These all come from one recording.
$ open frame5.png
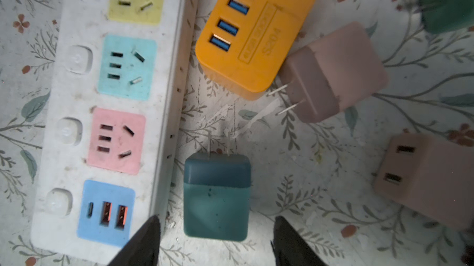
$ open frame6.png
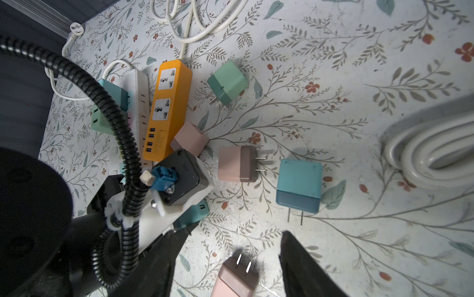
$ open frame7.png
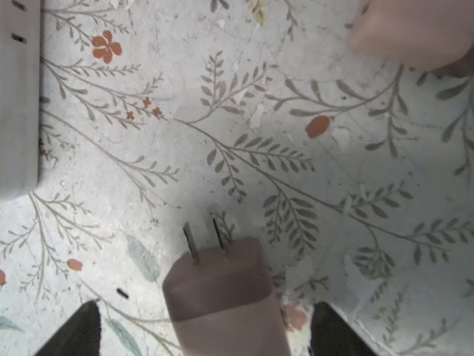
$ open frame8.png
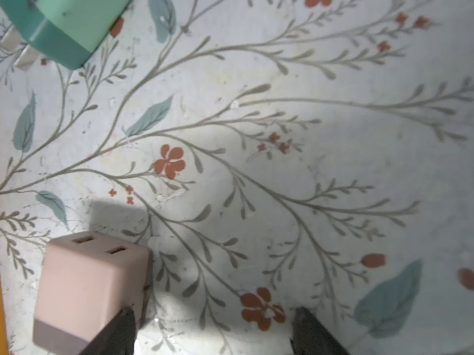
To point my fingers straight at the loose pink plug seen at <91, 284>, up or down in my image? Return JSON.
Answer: {"result": "up"}
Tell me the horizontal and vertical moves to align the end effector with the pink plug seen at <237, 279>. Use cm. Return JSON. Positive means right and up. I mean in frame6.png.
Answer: {"right_cm": 0.8, "up_cm": -11.1}
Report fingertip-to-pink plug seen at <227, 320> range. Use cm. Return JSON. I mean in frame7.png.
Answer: {"result_cm": 1.7}
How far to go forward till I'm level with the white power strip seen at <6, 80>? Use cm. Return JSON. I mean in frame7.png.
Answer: {"result_cm": 5.7}
